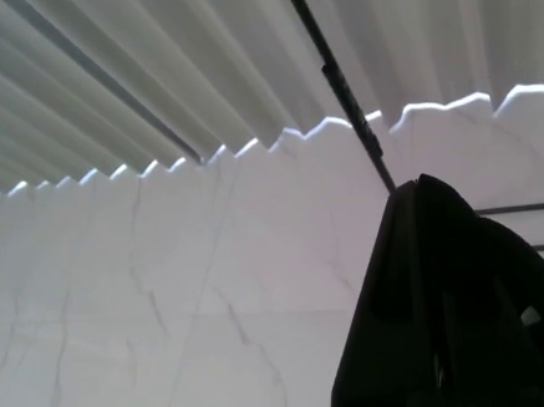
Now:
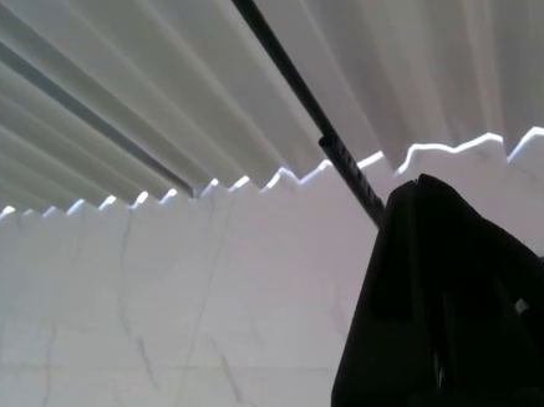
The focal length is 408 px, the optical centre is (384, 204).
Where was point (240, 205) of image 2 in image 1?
[247, 168]
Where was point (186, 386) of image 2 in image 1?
[195, 331]
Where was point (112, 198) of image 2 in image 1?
[124, 167]
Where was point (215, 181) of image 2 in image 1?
[224, 147]
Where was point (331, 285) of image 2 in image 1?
[331, 237]
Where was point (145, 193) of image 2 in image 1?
[155, 162]
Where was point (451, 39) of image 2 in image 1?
[440, 4]
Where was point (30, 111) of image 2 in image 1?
[52, 75]
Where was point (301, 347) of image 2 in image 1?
[303, 293]
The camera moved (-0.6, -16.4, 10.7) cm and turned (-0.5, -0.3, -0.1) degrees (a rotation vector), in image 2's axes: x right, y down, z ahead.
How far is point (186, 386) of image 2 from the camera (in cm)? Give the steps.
In image 1: (195, 331)
Lens distortion: small
With the camera's turn undone = (195, 331) rotated by (0.5, 0.3, 0.1) degrees = (198, 326)
Disparity in y = 326 − 386 = -60 px
Pixels from centre = 326 − 204 = 122 px
Depth = (focal length × move down − pixels from centre × move ahead) / disparity = (408 × (-16.4) − 122 × 10.7) / (-60) = (-6691.2 − 1305.4) / (-60) = -7996.6 / (-60) = 133.3 cm
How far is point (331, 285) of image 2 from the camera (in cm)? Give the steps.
In image 1: (331, 237)
Lens distortion: small
With the camera's turn undone = (331, 237) rotated by (0.5, 0.3, 0.1) degrees = (333, 233)
Disparity in y = 233 − 285 = -52 px
Pixels from centre = 233 − 204 = 29 px
Depth = (focal length × move down − pixels from centre × move ahead) / disparity = (408 × (-16.4) − 29 × 10.7) / (-52) = (-6691.2 − 310.3) / (-52) = -7001.5 / (-52) = 134.6 cm
